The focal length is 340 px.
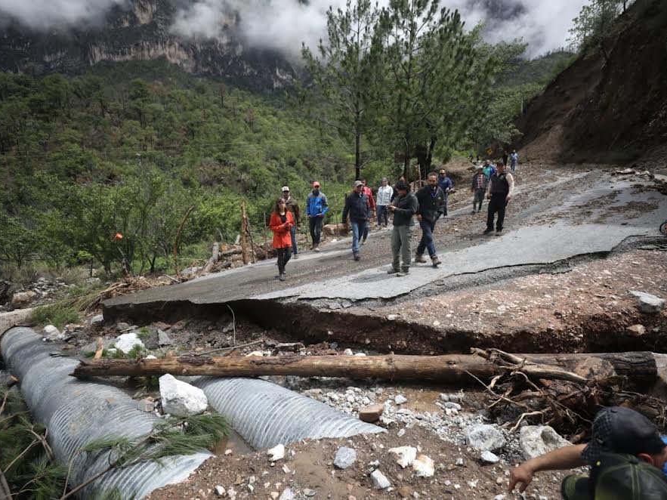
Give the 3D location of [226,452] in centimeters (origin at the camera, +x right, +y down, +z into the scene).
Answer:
(-78, 150, 254)

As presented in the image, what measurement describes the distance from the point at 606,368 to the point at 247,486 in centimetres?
288

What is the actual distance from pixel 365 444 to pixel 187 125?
2548 inches

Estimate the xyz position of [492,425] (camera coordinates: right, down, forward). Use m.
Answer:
(1.20, 1.32, 2.51)

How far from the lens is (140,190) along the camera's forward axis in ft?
33.8

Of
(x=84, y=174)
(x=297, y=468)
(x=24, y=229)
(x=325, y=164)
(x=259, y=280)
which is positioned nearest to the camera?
(x=297, y=468)

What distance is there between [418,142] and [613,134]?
12001mm

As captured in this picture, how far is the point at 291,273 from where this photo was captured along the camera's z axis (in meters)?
6.61

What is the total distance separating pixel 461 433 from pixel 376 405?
672 millimetres

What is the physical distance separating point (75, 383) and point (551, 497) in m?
4.42

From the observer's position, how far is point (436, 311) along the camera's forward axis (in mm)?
3801

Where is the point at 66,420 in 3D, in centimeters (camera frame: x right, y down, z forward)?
(-242, 155, 318)

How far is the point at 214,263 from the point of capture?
10.7 meters

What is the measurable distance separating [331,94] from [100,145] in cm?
4960

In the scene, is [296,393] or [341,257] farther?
[341,257]

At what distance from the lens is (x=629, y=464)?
3.59 ft

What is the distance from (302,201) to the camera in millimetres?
25080

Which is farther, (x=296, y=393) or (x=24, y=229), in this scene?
(x=24, y=229)

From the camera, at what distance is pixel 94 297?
8.05m

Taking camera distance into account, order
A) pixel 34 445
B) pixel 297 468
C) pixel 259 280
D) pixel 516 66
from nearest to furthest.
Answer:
pixel 297 468
pixel 34 445
pixel 259 280
pixel 516 66

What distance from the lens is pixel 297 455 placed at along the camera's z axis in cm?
218

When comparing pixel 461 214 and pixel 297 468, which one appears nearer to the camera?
pixel 297 468

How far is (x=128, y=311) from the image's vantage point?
6622 millimetres
